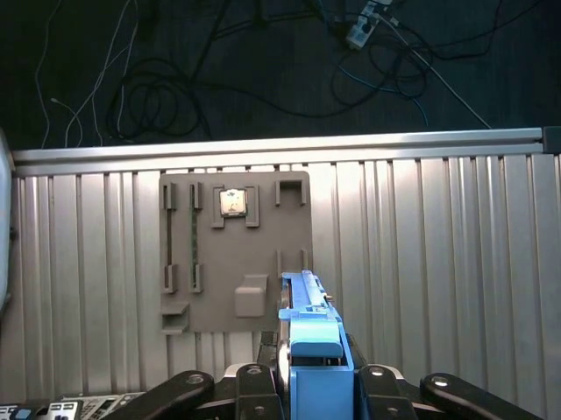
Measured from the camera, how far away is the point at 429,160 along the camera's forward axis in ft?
1.60

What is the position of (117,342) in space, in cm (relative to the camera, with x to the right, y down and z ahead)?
(-22.7, 17.8, 47.7)

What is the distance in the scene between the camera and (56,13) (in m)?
1.39

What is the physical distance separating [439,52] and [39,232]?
4.860 feet

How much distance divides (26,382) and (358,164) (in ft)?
1.81

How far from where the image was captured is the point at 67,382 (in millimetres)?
474

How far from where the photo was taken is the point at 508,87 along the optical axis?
1363 mm

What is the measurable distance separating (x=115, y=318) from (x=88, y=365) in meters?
0.07

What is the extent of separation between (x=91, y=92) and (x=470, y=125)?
4.955 feet

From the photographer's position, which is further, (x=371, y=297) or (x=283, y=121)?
(x=283, y=121)

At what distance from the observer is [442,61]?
4.498 feet

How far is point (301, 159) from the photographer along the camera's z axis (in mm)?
488

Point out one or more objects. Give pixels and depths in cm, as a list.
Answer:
- plate (210, 262): 47.2 cm

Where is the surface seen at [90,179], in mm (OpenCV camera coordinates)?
(-267, -49, 485)

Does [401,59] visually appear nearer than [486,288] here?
No

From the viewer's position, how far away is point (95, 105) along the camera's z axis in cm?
136.3

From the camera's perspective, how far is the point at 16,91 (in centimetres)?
137.7
